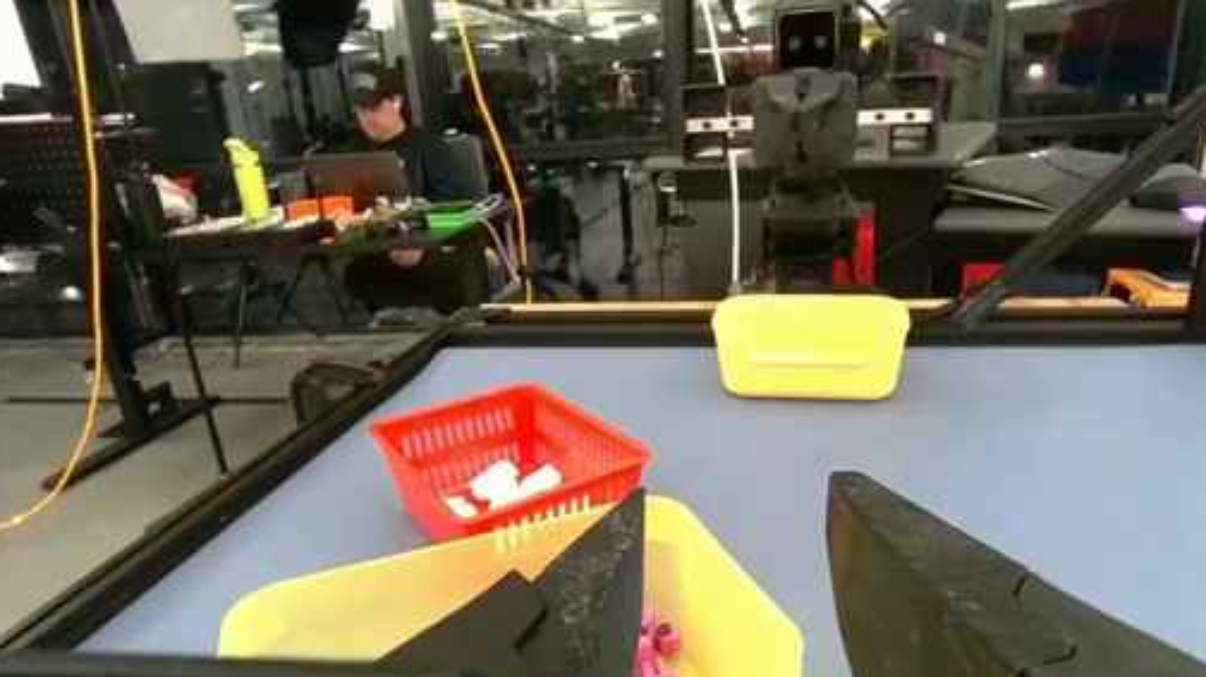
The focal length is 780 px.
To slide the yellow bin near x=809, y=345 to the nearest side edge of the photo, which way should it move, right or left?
Right.
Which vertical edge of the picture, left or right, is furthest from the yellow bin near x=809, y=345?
Left.
